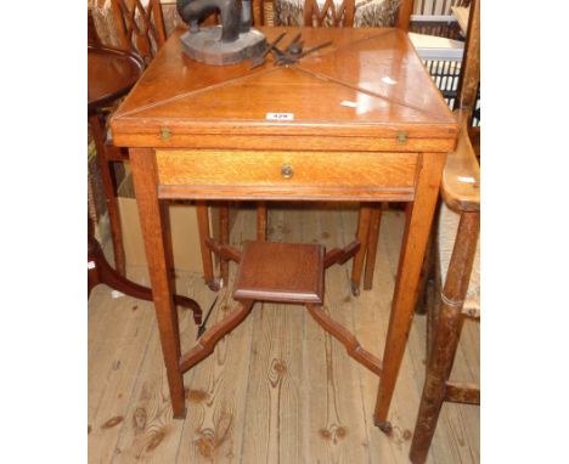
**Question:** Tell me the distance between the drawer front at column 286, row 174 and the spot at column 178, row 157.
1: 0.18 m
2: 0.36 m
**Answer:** 1

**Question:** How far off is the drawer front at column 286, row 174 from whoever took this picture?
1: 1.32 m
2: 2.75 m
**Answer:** 1

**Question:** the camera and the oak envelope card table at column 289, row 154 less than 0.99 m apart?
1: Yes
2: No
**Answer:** 2

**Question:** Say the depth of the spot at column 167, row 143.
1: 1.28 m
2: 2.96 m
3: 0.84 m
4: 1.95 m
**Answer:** 1

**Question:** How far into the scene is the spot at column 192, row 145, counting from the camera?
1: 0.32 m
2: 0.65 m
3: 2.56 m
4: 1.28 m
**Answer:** 4

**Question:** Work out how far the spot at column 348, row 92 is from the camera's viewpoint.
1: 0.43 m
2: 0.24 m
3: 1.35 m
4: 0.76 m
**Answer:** 3

